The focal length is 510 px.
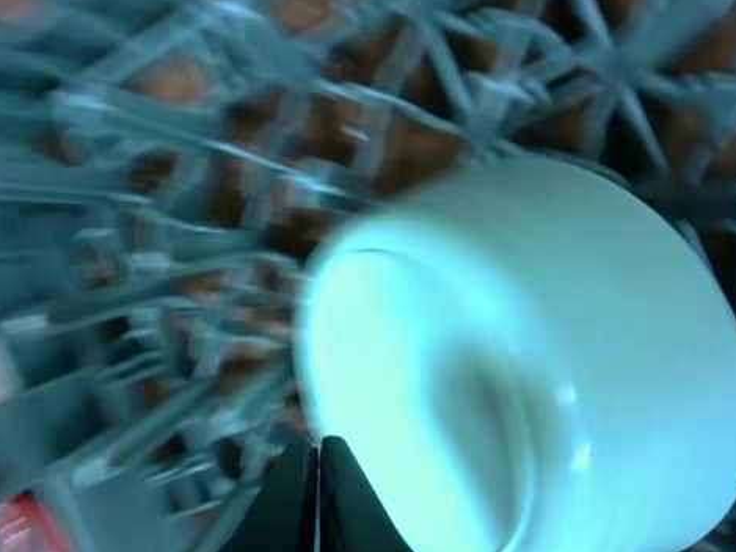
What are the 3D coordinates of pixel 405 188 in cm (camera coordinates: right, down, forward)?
(1.5, -3.7, 21.9)

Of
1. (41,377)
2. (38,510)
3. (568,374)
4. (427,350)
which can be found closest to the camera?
(568,374)

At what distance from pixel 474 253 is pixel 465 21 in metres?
0.136

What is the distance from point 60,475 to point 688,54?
0.297 metres

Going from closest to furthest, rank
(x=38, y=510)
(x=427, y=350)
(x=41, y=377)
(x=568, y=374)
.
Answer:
(x=568, y=374) → (x=427, y=350) → (x=38, y=510) → (x=41, y=377)

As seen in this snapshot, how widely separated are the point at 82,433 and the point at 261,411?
8.2cm

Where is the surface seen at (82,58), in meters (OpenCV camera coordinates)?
(-0.127, -0.097, 0.212)

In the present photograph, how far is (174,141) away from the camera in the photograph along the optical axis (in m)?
0.196

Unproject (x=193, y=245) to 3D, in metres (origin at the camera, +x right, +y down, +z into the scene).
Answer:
(-0.082, -0.014, 0.233)

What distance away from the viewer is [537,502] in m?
0.100

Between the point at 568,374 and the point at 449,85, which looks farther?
the point at 449,85

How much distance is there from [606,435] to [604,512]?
0.015 meters

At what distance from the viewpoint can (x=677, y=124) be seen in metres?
0.200

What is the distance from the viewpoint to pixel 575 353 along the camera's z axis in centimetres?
9.7

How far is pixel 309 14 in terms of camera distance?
22.2 centimetres

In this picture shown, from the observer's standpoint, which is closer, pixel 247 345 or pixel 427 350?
pixel 427 350

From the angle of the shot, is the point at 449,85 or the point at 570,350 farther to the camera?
the point at 449,85

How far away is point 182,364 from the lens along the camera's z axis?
9.48 inches

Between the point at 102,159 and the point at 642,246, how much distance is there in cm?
22.4

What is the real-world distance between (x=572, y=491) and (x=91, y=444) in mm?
208

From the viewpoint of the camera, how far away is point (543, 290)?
0.329 ft

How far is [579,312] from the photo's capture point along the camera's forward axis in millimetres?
100

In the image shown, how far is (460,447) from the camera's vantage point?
0.115m
